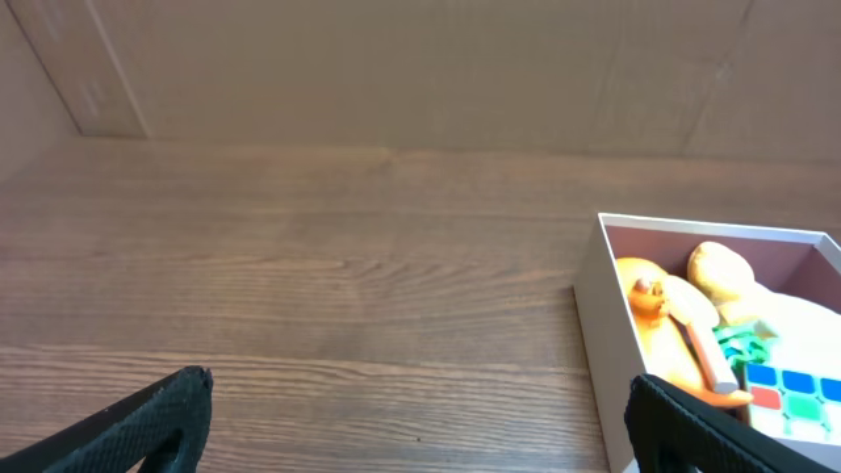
the orange animal toy z-depth	299 mm
the orange animal toy left-right offset	176 mm right
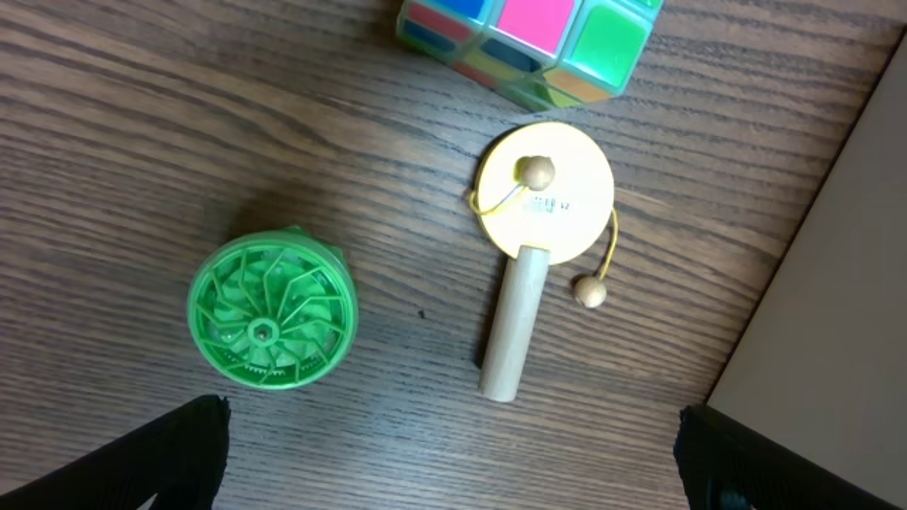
the green ribbed toy z-depth	141 mm
the green ribbed toy left-right offset	55 mm left
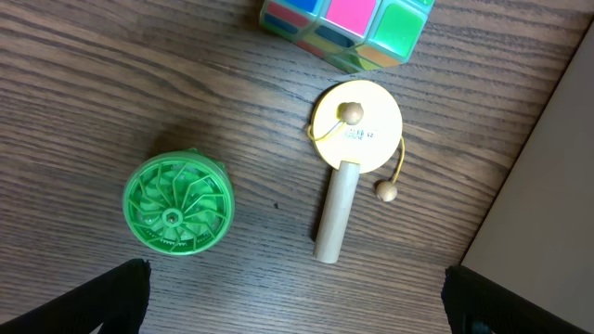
the pastel puzzle cube z-depth	104 mm
the green ribbed toy left-right offset	55 mm left
